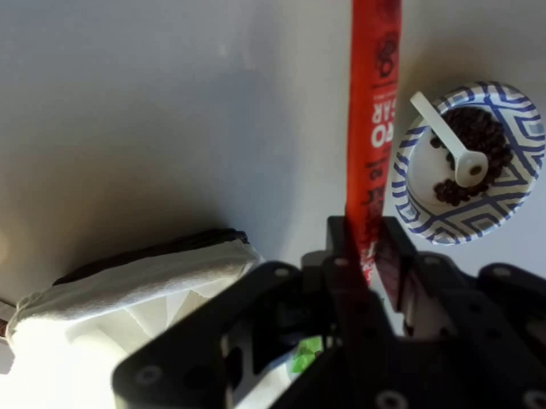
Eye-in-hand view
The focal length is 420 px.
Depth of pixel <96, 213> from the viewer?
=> Somewhere near 351 millimeters.
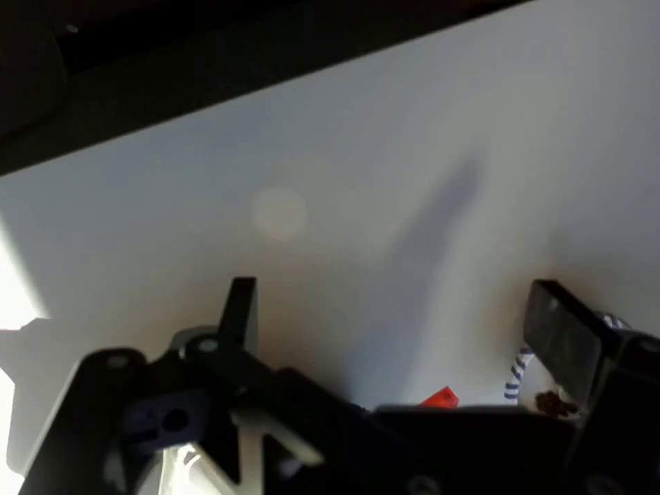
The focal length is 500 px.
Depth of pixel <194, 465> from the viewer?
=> Somewhere near 394 millimeters.
